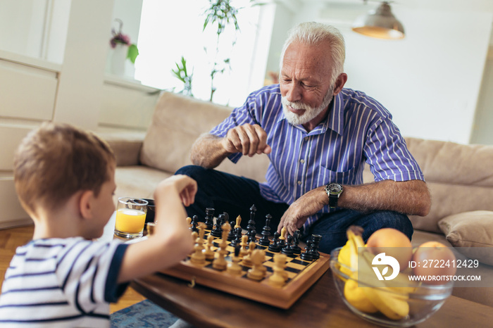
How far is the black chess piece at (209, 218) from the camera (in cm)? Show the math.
Endpoints: (210, 207), (208, 230)
Real size ≈ 7.4 cm
Apparent size = √((210 − 208)² + (230 − 207)²) = 23 px
Focal length ≈ 400 px
Distance = focal length × real size / apparent size = 400 × 7.4 / 23 = 128.7 cm
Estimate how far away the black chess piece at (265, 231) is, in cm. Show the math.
Endpoints: (271, 215), (263, 245)
Real size ≈ 9.6 cm
Apparent size = √((271 − 263)² + (245 − 215)²) = 31 px
Distance = focal length × real size / apparent size = 400 × 9.6 / 31 = 123.9 cm
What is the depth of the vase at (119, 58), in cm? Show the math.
Endpoints: (120, 43), (116, 75)
Real size ≈ 28.3 cm
Apparent size = √((120 − 116)² + (75 − 43)²) = 32 px
Distance = focal length × real size / apparent size = 400 × 28.3 / 32 = 353.8 cm
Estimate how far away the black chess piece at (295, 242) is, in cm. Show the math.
Endpoints: (295, 230), (297, 254)
Real size ≈ 7.2 cm
Apparent size = √((297 − 295)² + (254 − 230)²) = 24 px
Distance = focal length × real size / apparent size = 400 × 7.2 / 24 = 120.0 cm
